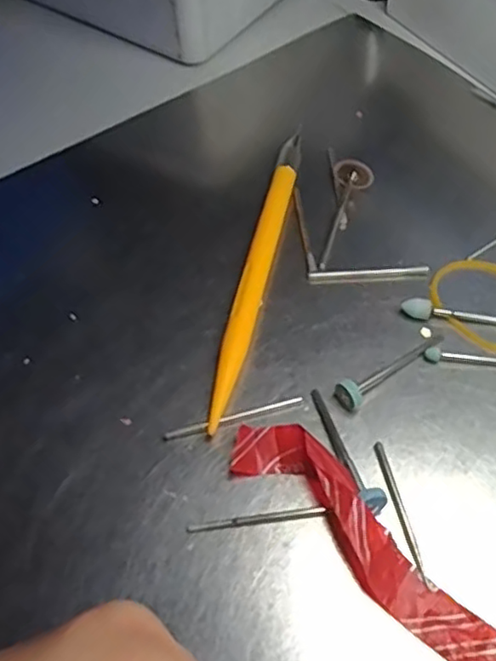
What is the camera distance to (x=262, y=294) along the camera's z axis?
0.743 feet

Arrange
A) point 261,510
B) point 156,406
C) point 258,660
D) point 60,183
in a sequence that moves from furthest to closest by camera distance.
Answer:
point 60,183, point 156,406, point 261,510, point 258,660

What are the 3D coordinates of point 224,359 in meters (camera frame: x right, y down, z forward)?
(-0.007, 0.009, 0.209)

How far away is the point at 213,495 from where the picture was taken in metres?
0.190

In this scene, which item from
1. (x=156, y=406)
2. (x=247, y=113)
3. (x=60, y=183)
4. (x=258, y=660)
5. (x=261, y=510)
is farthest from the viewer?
(x=247, y=113)

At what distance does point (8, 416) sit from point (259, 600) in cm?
9.8

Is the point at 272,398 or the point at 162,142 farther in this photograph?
the point at 162,142

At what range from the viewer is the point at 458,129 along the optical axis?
0.323m

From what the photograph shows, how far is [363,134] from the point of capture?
15.93 inches

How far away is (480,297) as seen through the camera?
0.748ft

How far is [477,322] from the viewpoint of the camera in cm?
21.8

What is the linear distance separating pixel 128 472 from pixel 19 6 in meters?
0.283

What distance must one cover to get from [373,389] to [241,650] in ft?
0.282

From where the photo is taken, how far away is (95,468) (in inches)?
7.79

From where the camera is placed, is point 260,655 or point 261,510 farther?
point 261,510

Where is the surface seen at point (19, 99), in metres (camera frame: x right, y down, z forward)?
(-0.126, -0.129, 0.371)

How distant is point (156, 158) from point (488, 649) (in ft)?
0.822

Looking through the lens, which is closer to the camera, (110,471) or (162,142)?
(110,471)

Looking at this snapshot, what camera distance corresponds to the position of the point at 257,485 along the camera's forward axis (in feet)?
0.625

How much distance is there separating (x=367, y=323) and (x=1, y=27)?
26.6 centimetres

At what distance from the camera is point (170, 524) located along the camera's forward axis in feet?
0.611

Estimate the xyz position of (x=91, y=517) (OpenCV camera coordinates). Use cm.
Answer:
(-4.4, 5.3, 19.0)
